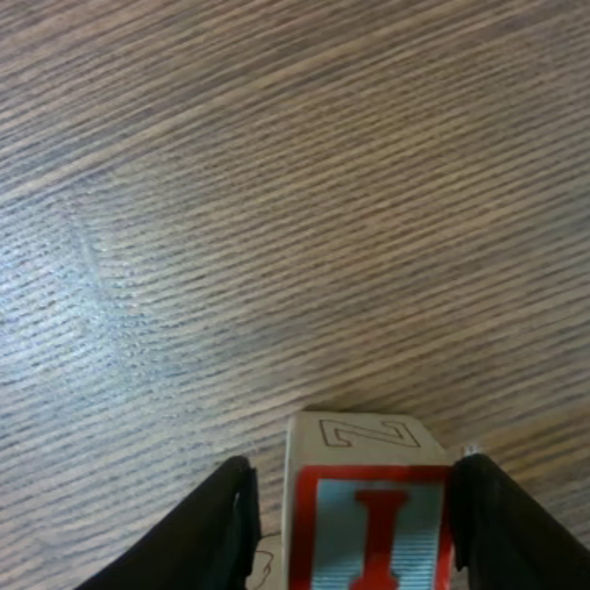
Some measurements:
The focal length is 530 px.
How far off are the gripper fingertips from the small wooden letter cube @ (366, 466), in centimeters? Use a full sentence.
The small wooden letter cube @ (366, 466) lies roughly 1.2 centimeters from the fingertips.

